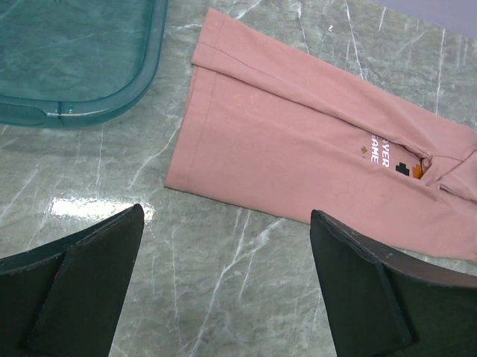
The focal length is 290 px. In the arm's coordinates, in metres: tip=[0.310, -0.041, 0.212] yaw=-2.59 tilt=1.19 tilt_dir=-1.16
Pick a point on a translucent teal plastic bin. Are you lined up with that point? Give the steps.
Translucent teal plastic bin: pixel (80, 59)
Spot straight below the gripper: (176, 241)
Gap right in the picture ≈ -0.129 m
Gap up in the picture ≈ 0.208 m
Picture right, in the arm's axes = (cos(yaw), sin(yaw)) = (cos(-2.59), sin(-2.59)) = (-0.852, -0.524)
Picture up, in the arm's axes = (-sin(yaw), cos(yaw)) = (0.524, -0.852)
Move = gap right · picture right + gap up · picture up = -0.129 · (-0.852, -0.524) + 0.208 · (0.524, -0.852) = (0.219, -0.110) m
Goal = tip + move = (0.310, -0.041) + (0.219, -0.110) = (0.529, -0.151) m
Distance to move = √(0.219² + (-0.110)²) = 0.245 m
Lined up (within 0.02 m)? 0.245 ≥ 0.02, so no
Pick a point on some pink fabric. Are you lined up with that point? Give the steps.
Pink fabric: pixel (279, 141)
Spot straight below the gripper: (176, 241)
Gap right in the picture ≈ 0.128 m
Gap up in the picture ≈ 0.140 m
Picture right, in the arm's axes = (cos(yaw), sin(yaw)) = (cos(-2.59), sin(-2.59)) = (-0.852, -0.524)
Picture up, in the arm's axes = (-sin(yaw), cos(yaw)) = (0.524, -0.852)
Move = gap right · picture right + gap up · picture up = 0.128 · (-0.852, -0.524) + 0.140 · (0.524, -0.852) = (-0.036, -0.186) m
Goal = tip + move = (0.310, -0.041) + (-0.036, -0.186) = (0.274, -0.227) m
Distance to move = √((-0.036)² + (-0.186)²) = 0.189 m
Lined up (within 0.02 m)? 0.189 ≥ 0.02, so no
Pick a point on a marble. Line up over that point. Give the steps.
Marble: pixel (224, 285)
Spot straight below the gripper: (176, 241)
Gap right in the picture ≈ 0.059 m
Gap up in the picture ≈ -0.048 m
Picture right, in the arm's axes = (cos(yaw), sin(yaw)) = (cos(-2.59), sin(-2.59)) = (-0.852, -0.524)
Picture up, in the arm's axes = (-sin(yaw), cos(yaw)) = (0.524, -0.852)
Move = gap right · picture right + gap up · picture up = 0.059 · (-0.852, -0.524) + (-0.048) · (0.524, -0.852) = (-0.075, 0.010) m
Goal = tip + move = (0.310, -0.041) + (-0.075, 0.010) = (0.235, -0.031) m
Distance to move = √((-0.075)² + 0.010²) = 0.076 m
Lined up to begin with (within 0.02 m)? 0.076 ≥ 0.02, so no
